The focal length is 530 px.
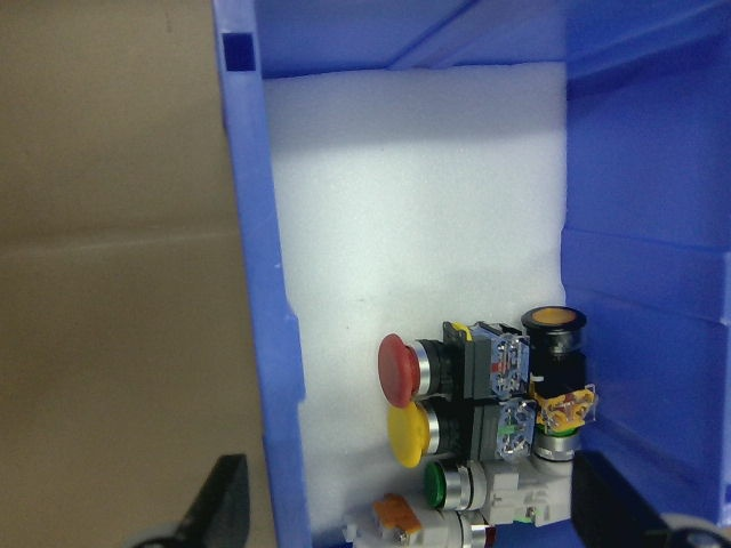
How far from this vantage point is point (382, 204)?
29.0 cm

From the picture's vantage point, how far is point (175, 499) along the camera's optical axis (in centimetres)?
30.7

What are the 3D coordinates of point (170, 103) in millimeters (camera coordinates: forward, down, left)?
(269, -87, 101)

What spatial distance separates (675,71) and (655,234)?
7.5 centimetres

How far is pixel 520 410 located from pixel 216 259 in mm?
181

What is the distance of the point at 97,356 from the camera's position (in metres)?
0.283

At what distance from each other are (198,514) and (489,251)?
230mm

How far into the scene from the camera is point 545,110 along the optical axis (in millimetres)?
303

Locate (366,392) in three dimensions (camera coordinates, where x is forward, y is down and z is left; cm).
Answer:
(30.5, 6.9, 0.2)

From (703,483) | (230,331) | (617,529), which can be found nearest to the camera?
(617,529)

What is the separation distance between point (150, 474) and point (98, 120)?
19.5 cm

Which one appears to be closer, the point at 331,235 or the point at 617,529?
the point at 617,529

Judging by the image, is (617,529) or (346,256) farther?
(346,256)

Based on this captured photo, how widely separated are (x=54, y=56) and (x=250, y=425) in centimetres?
21.8

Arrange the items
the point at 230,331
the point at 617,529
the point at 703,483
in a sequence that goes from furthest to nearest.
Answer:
the point at 230,331
the point at 703,483
the point at 617,529

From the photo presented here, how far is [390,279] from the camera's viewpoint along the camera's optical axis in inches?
11.68

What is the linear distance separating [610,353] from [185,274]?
23.6 centimetres

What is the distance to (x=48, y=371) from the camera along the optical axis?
0.913ft

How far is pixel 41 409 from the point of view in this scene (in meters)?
0.281

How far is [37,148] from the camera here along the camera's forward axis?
259 mm

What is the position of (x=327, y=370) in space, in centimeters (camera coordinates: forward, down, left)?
(29.8, 5.5, 2.4)

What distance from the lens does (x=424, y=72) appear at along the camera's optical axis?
0.928ft
